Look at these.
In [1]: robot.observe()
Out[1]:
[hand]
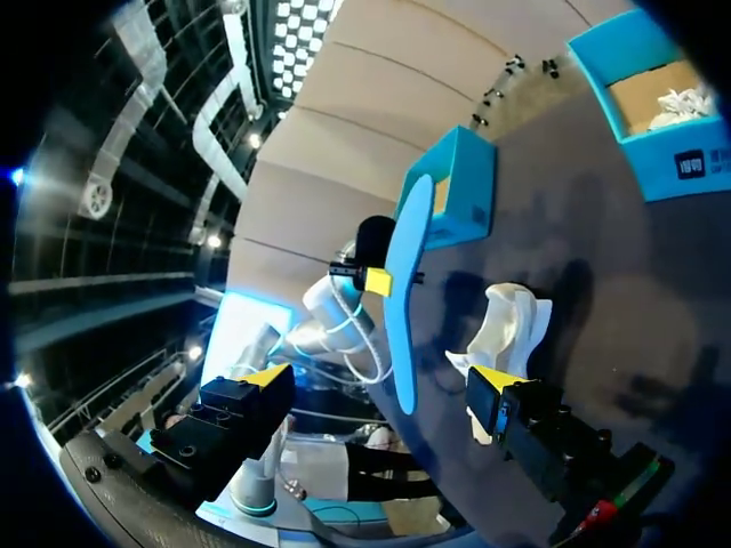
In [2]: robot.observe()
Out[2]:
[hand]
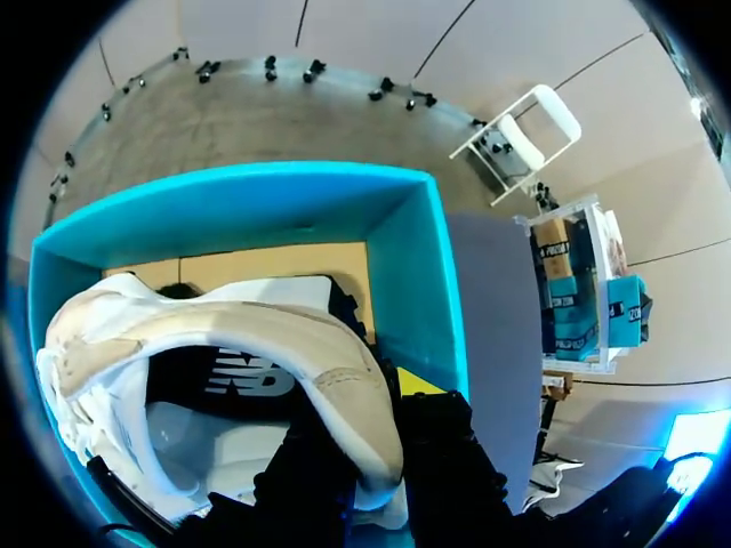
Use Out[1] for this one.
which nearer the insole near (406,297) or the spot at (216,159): the insole near (406,297)
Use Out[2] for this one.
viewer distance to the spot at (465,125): 1.55 metres
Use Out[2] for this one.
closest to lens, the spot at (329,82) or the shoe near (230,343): the shoe near (230,343)
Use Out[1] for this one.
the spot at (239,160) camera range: 4.99 metres
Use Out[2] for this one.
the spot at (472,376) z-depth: 0.30 metres
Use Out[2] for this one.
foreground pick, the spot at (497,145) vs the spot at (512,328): the spot at (512,328)
